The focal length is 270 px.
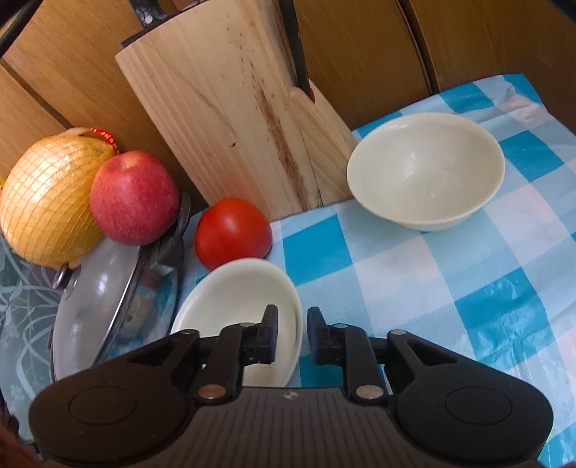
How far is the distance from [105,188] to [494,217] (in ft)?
0.970

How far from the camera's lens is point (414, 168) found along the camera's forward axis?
0.643ft

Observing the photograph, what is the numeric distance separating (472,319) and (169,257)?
24.1 centimetres

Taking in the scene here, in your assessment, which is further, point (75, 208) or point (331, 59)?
point (331, 59)

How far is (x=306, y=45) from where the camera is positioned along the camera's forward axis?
20.6 cm

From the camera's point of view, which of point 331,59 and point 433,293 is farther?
point 331,59

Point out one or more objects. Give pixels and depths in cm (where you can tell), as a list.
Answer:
- netted yellow pomelo [50, 202]
- red tomato [233, 232]: 21.6 cm
- blue-and-white checked tablecloth [414, 288]: 16.5 cm
- leaning pale wooden cutting board [223, 108]: 17.1 cm

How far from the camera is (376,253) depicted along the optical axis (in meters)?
0.194

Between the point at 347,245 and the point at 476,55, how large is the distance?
0.285 m

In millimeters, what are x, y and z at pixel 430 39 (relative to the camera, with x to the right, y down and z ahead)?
(149, -224, 190)

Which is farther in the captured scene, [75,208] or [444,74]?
[444,74]

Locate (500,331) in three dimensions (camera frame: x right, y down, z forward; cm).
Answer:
(12.5, 4.8, 11.8)

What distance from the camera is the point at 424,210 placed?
0.189m

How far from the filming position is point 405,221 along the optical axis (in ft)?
0.466

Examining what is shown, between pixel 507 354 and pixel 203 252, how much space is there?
23.9cm

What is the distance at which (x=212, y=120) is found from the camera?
17.9 centimetres

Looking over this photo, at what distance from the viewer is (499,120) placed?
0.189 m

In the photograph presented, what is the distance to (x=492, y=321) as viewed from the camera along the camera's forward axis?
12.4 cm
